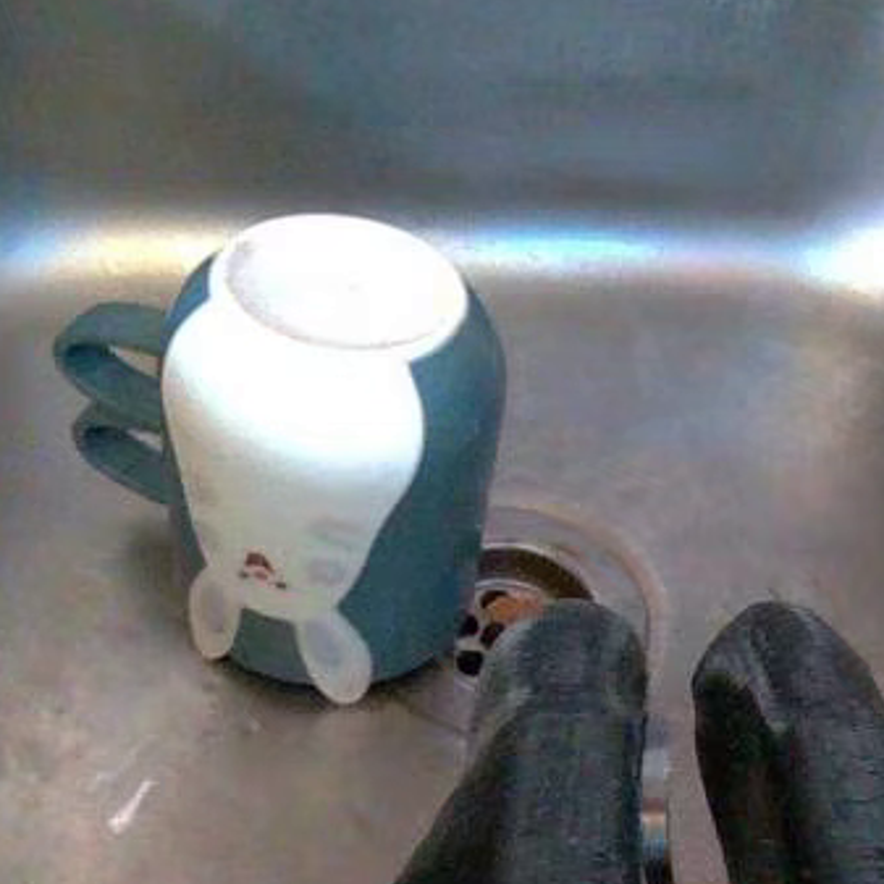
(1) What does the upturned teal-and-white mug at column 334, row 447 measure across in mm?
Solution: Approximately 86 mm
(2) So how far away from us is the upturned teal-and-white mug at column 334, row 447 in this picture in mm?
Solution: Approximately 217 mm
